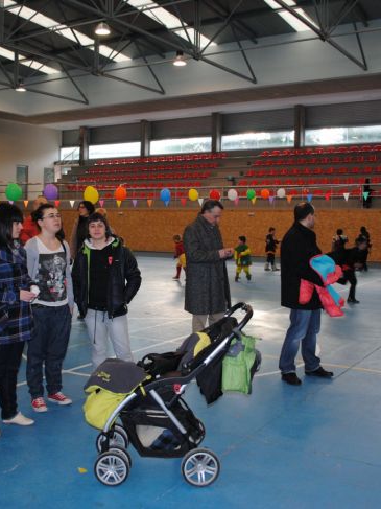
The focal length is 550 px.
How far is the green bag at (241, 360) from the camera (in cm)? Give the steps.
Edge pixels: (250, 335), (232, 392)
Real span ≈ 38.5 cm
Apparent span = √((250 - 232)² + (392 - 335)²) = 60 px
Depth = focal length · real span / apparent span = 550 · 38.5 / 60 = 352.9 cm
